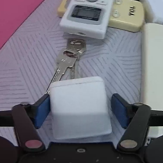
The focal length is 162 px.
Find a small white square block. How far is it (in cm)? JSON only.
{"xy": [79, 106], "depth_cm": 12.4}
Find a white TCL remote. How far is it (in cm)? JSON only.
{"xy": [89, 9], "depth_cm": 19.4}
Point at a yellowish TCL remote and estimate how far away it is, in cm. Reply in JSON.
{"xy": [128, 13], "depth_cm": 21.0}
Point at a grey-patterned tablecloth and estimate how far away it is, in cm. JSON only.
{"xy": [13, 63], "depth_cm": 19.6}
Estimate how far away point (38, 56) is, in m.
0.199
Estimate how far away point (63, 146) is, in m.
0.057
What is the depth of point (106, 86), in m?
0.176
